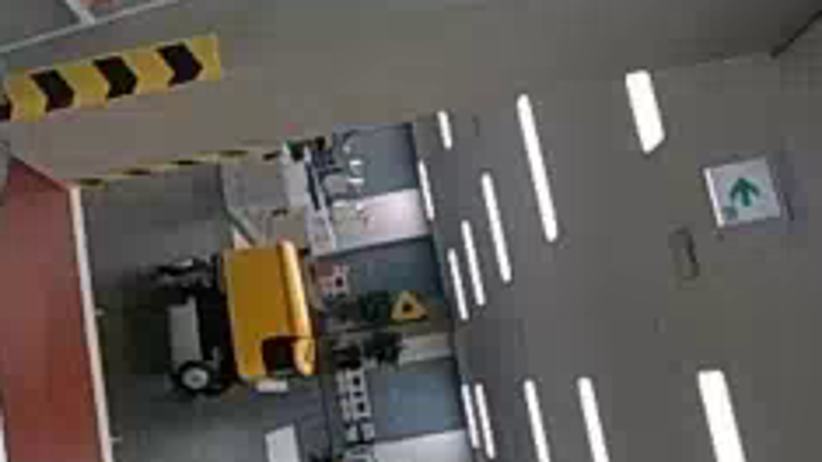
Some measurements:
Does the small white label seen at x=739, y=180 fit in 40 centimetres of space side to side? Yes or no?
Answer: yes
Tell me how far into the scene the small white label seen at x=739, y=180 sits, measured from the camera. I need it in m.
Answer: 2.833 metres or so.
